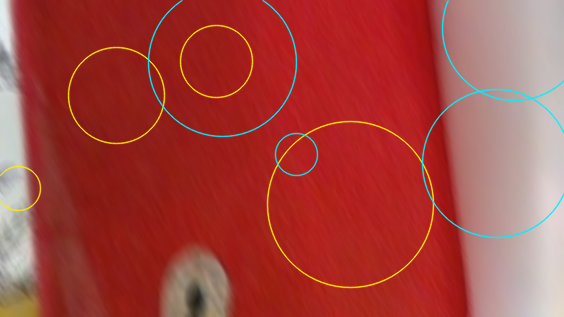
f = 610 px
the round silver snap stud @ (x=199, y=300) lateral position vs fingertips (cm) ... left by 1.3
